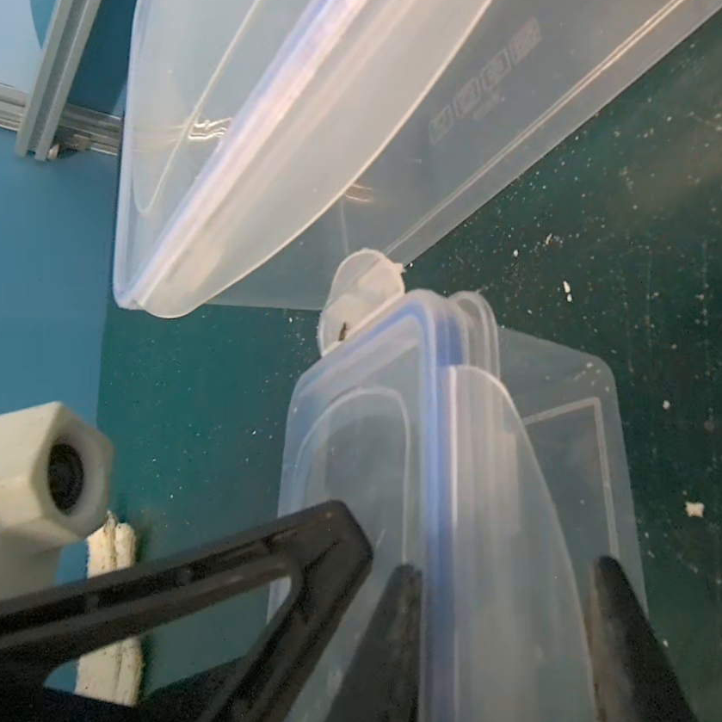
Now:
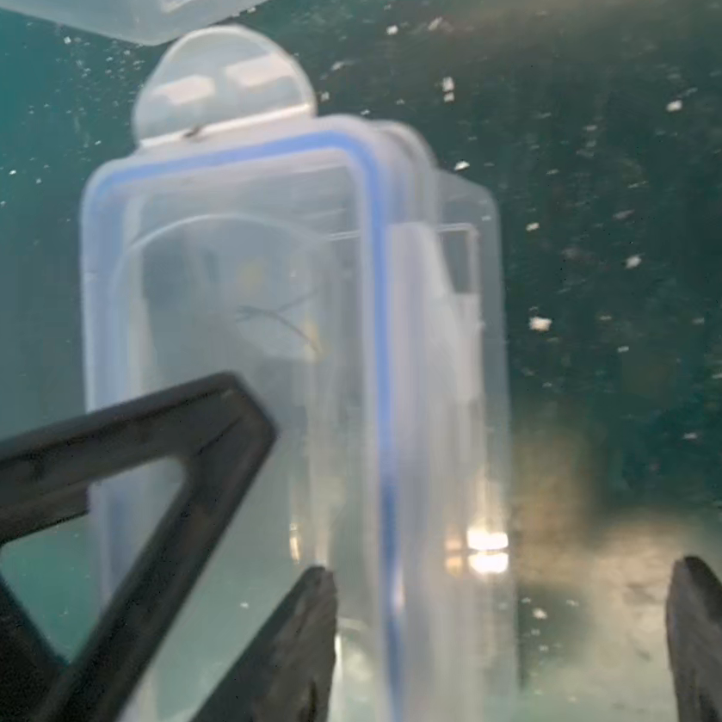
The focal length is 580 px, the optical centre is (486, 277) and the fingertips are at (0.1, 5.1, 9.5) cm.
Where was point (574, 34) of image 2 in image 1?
[666, 217]
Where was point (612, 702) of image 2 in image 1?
out of view
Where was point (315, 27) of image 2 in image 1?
[457, 267]
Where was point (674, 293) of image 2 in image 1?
out of view
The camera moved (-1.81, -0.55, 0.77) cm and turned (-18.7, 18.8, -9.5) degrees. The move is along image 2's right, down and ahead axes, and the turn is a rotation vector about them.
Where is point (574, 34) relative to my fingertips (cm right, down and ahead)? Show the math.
Same point in image 1: (666, 217)
Lens distortion: small
Without the rotation = (666, 217) rotated by (18.7, -18.8, 9.5) degrees = (500, 36)
Parallax in x = 500 - 574 = -74 px
Pixels from centre = 500 - 486 = 14 px
Depth = (focal length * move right - pixels from centre * move ahead) / parallax = (580 * (-1.81) - 14 * 0.77) / (-74) = (-1049.8 - 10.78) / (-74) = -1060.58 / (-74) = 14.3 cm
Right of the camera ~ 2.2 cm
Down from the camera ~ -5.6 cm
From the fingertips = (right, down, depth) - fingertips = (2.2, -5.6, 14.3) - (0.1, 5.1, 9.5) = (2.1, -10.7, 4.8) cm
If I closed now, would that point be between the fingertips? no
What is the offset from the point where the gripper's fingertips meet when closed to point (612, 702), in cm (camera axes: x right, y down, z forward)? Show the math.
Same point in image 1: out of view, so can't triangulate
Estimated depth ~ 13.5 cm
Right of the camera ~ 2.9 cm
Down from the camera ~ 9.3 cm
From the fingertips = (right, down, depth) - fingertips = (2.9, 9.3, 13.5) - (0.1, 5.1, 9.5) = (2.8, 4.2, 4.0) cm
If I closed now, would that point be between the fingertips? no
